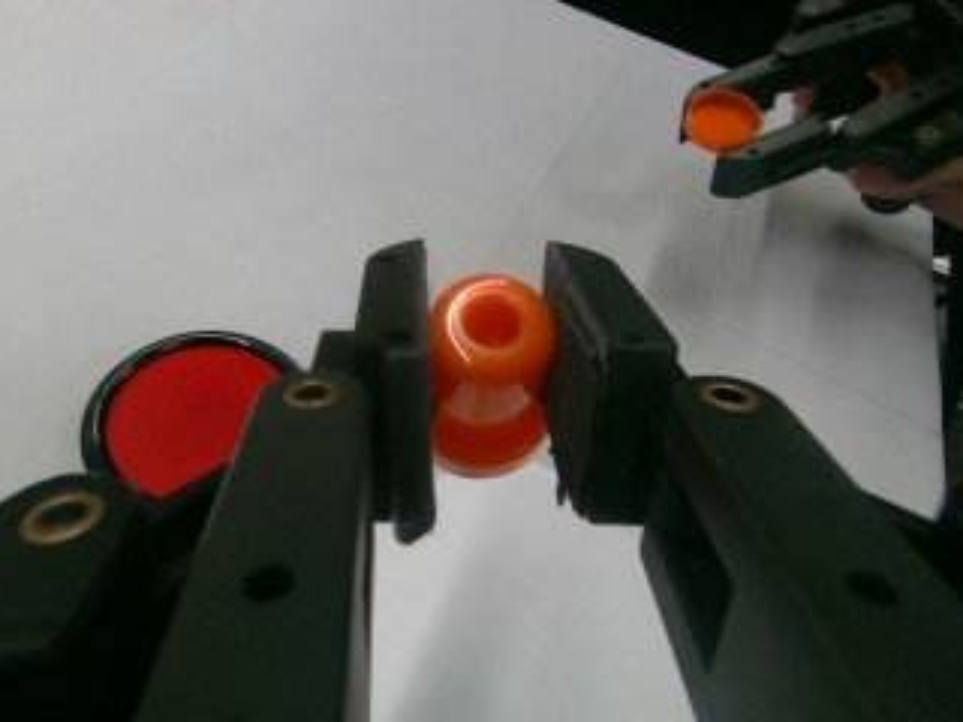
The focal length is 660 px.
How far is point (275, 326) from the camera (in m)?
0.238
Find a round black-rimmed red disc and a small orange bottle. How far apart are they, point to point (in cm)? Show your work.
Round black-rimmed red disc: at (170, 404), depth ≈ 19.8 cm
Small orange bottle: at (489, 314), depth ≈ 10.0 cm
Offset in the image plane ≈ 9.2 cm
Depth offset = 19.8 - 10.0 = 9.8 cm
Total distance = sqrt(offset in the image plane^2 + depth offset^2) = sqrt(9.2^2 + 9.8^2) = 13.4 cm
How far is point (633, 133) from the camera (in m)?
0.366
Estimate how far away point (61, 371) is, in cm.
21.0
